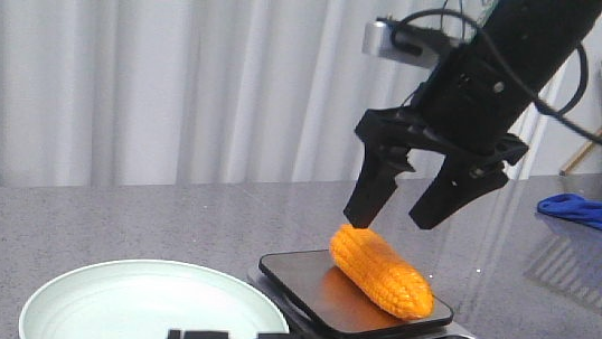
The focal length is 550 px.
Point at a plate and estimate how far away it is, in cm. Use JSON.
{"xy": [93, 327], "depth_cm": 43.4}
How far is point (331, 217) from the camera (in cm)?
77.8
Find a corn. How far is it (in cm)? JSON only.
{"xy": [396, 288], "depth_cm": 45.3}
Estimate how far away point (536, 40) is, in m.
0.322
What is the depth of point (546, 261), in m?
0.732
